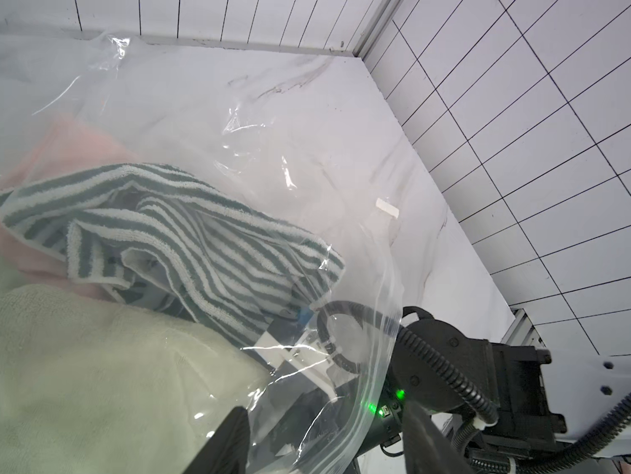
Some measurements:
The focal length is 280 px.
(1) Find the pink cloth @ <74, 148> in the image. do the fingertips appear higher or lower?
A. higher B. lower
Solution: B.
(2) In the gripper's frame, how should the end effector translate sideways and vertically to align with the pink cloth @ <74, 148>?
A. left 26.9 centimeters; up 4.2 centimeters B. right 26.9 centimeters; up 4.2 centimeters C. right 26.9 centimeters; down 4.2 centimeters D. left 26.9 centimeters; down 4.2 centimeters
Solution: A.
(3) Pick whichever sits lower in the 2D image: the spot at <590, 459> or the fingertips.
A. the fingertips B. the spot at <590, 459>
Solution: B.
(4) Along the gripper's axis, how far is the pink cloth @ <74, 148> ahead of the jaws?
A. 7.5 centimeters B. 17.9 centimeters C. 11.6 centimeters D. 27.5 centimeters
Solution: D.
